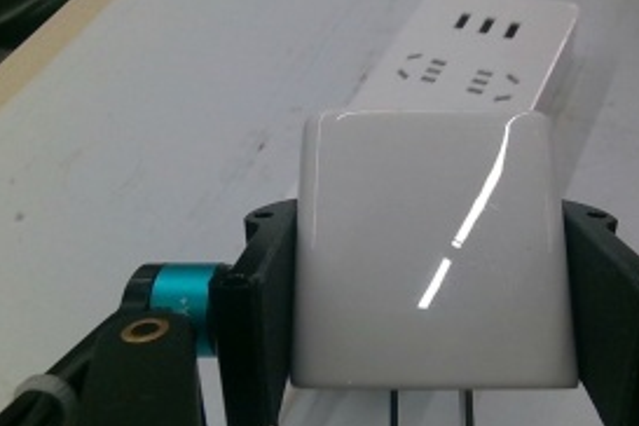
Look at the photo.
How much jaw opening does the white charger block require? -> 47 mm
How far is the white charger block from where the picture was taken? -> 88 mm
